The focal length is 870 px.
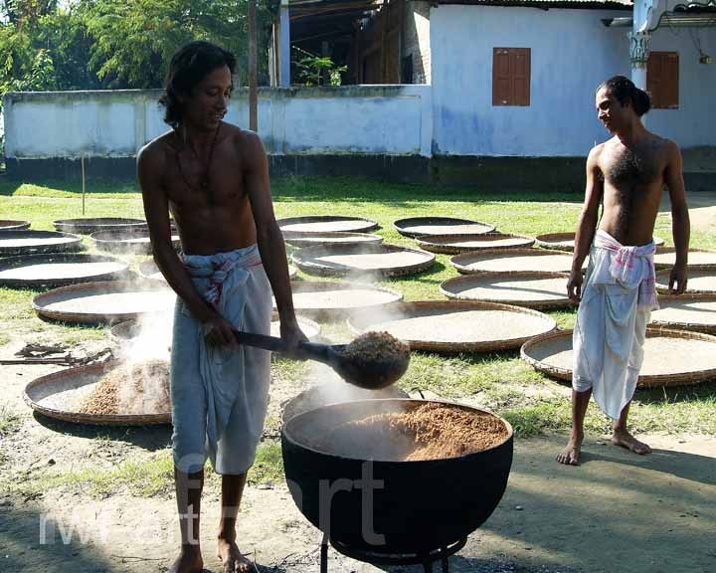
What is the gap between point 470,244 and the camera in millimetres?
9844

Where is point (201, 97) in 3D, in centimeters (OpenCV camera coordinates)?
(-51, -61, 282)

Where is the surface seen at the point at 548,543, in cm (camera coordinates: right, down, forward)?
(69, 93, 317)

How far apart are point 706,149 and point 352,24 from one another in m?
9.87

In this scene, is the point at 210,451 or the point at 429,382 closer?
the point at 210,451

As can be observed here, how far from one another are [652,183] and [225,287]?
83.1 inches

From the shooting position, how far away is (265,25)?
20766 millimetres

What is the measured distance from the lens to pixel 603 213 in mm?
4180

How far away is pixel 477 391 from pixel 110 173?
1359cm

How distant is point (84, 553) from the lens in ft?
10.3

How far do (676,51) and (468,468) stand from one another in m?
17.5

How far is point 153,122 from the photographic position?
1697 centimetres

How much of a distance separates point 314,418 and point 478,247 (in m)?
6.82

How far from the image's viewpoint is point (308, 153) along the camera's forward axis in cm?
1694

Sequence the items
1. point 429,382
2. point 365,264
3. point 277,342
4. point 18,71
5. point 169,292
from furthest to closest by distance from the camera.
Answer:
point 18,71 > point 365,264 > point 169,292 > point 429,382 > point 277,342

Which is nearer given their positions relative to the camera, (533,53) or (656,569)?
(656,569)

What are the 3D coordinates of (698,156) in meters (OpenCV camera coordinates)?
(7.08, -2.70, 18.16)

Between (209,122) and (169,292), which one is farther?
(169,292)

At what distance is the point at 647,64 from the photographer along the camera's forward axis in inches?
702

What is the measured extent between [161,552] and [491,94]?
15.5 metres

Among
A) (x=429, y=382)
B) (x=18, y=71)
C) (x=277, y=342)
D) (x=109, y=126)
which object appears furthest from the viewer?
(x=18, y=71)

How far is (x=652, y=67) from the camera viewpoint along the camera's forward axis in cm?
1794

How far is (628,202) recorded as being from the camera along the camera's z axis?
3.98 metres
